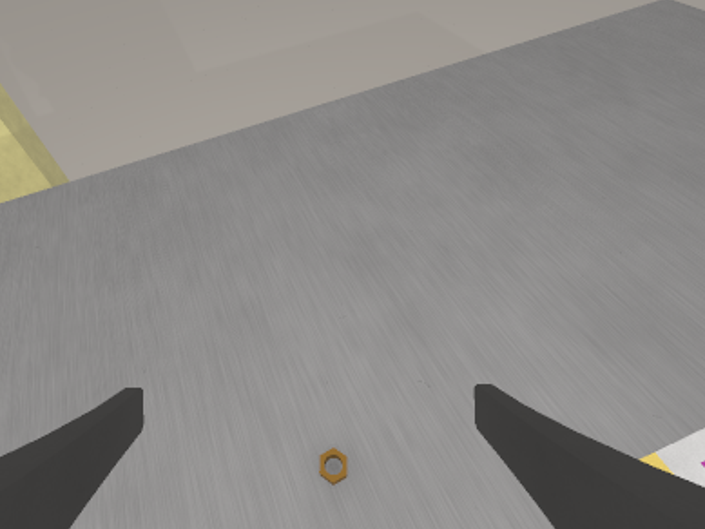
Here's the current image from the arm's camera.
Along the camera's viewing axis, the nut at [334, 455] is 19.7 cm out.
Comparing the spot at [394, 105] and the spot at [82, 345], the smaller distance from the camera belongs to the spot at [82, 345].
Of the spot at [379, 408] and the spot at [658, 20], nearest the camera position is the spot at [379, 408].
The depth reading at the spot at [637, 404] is 22.4 cm.
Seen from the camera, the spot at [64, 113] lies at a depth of 175.6 cm.
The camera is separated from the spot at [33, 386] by 21.4 cm.
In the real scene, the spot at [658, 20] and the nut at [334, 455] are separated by 56.9 cm, point to point.
